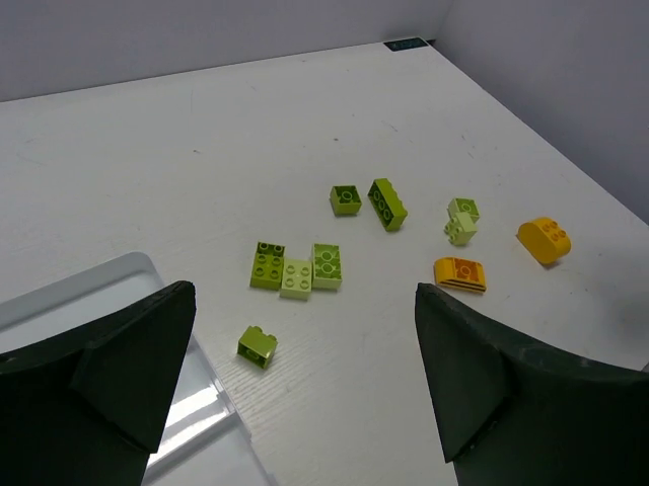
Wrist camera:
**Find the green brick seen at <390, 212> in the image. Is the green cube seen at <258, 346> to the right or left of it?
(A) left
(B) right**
A

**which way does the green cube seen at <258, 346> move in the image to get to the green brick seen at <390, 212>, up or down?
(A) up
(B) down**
A

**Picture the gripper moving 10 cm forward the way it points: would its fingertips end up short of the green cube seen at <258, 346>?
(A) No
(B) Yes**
A

